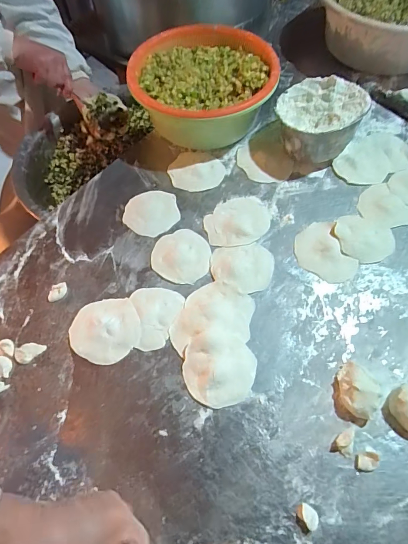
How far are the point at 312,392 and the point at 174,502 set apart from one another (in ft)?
0.710

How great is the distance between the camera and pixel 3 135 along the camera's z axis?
901 mm

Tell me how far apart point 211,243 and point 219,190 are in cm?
11.8

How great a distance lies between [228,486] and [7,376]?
33.0 centimetres

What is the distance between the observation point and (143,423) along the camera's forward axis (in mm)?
441

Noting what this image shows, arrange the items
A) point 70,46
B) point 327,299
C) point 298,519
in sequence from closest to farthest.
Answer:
point 298,519 < point 327,299 < point 70,46

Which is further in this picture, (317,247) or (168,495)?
(317,247)

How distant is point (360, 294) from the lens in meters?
0.515

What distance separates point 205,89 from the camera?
646 millimetres

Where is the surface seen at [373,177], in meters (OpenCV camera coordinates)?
(0.304, -0.169, 0.611)

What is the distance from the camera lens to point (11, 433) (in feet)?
1.444

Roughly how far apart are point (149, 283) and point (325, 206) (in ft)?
1.087

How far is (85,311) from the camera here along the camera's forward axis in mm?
513

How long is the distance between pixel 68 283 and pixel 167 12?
74.5cm

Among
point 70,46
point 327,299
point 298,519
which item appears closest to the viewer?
point 298,519

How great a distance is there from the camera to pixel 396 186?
599 millimetres

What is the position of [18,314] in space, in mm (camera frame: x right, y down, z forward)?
(-284, 65, 522)

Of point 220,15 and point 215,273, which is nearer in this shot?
point 215,273

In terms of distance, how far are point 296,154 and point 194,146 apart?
0.196 m

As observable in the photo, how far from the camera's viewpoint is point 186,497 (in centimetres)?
40.1

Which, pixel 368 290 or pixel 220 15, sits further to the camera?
pixel 220 15

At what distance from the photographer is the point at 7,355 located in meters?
0.484

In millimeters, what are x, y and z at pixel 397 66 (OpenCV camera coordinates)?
(421, -446, 740)
